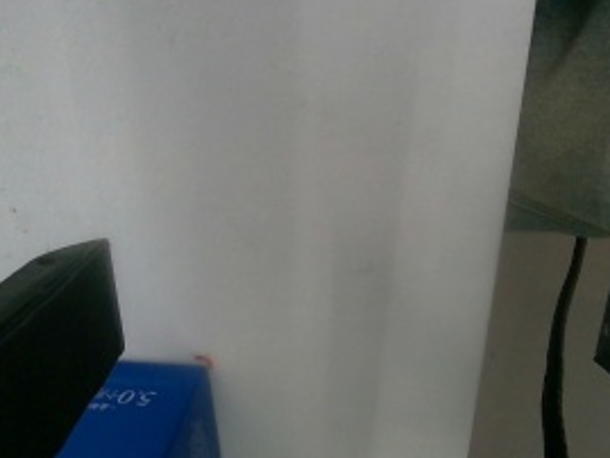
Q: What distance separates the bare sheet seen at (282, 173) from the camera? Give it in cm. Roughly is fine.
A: The depth is 22 cm.
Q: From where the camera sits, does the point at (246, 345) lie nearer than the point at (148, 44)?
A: No.
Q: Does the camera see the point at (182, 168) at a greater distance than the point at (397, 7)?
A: Yes.
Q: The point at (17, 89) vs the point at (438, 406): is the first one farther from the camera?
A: No.
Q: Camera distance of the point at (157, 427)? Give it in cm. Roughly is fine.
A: Roughly 23 cm from the viewpoint.
